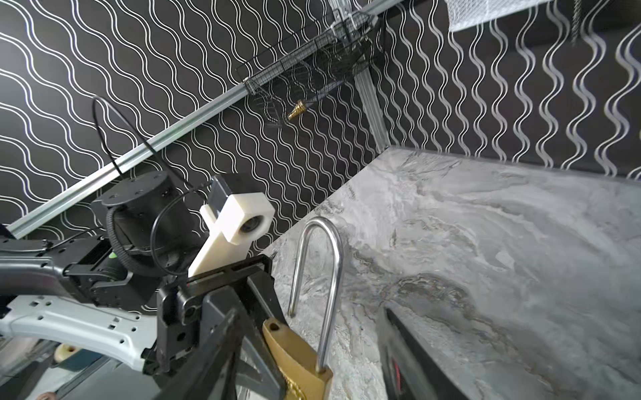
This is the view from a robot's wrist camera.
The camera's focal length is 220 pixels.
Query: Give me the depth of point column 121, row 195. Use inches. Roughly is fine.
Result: About 7 inches from the camera.
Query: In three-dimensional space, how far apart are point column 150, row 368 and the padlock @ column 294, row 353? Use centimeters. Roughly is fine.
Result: I get 34 centimeters.
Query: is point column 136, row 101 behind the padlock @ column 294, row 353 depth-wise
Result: Yes.
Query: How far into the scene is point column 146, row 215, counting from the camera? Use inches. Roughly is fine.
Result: About 8 inches.
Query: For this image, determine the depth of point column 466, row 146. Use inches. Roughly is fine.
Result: 24 inches or so.
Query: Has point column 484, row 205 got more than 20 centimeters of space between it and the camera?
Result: Yes.
